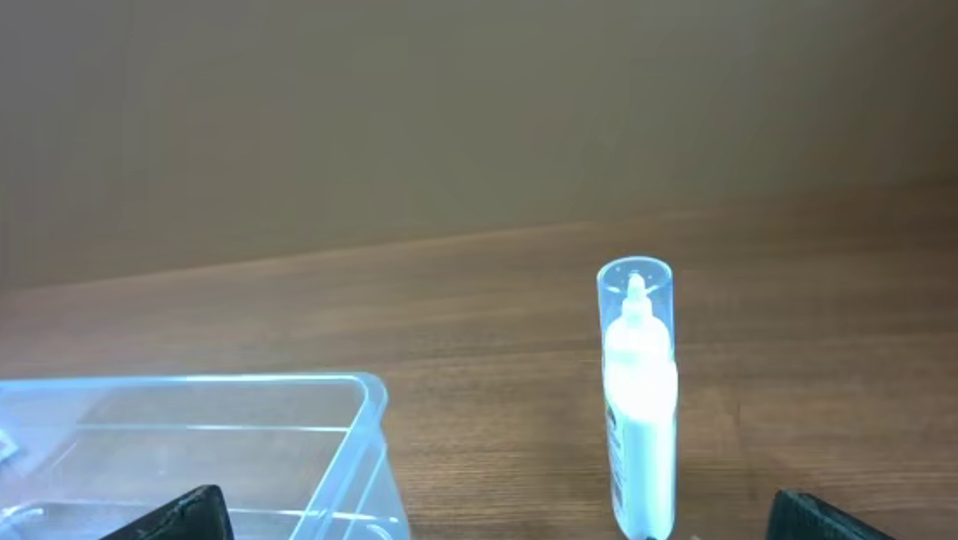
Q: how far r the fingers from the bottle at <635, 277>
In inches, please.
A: approx 5.4 inches
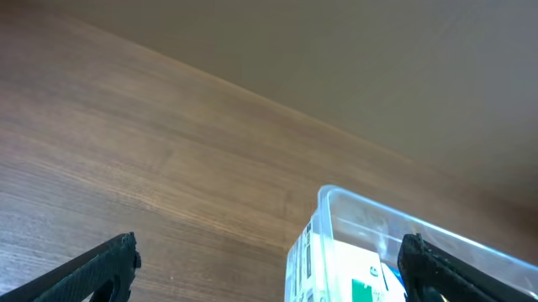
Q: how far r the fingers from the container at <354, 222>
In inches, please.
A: approx 8.5 inches
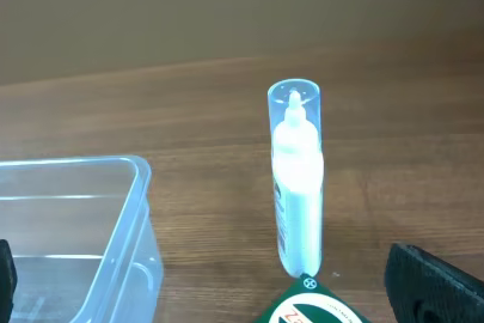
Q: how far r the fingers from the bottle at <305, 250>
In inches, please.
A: approx 6.9 inches
